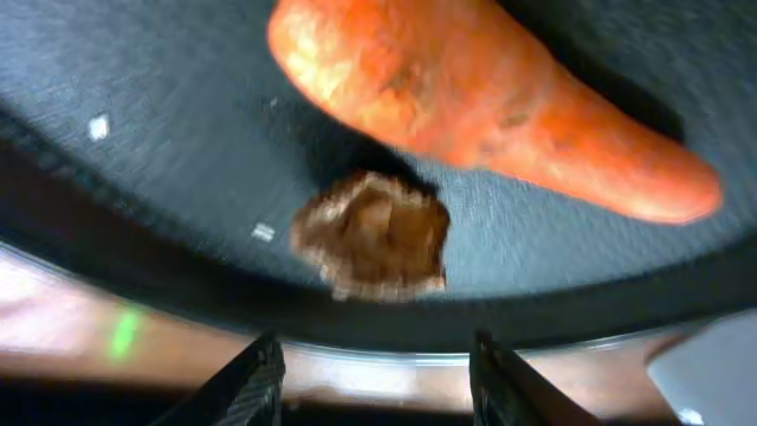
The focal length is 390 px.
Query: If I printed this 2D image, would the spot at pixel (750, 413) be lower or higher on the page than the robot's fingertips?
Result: lower
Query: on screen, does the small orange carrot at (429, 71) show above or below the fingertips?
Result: above
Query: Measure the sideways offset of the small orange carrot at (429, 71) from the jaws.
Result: 0.010 m to the right
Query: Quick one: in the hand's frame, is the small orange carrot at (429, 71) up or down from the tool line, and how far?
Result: 0.065 m up
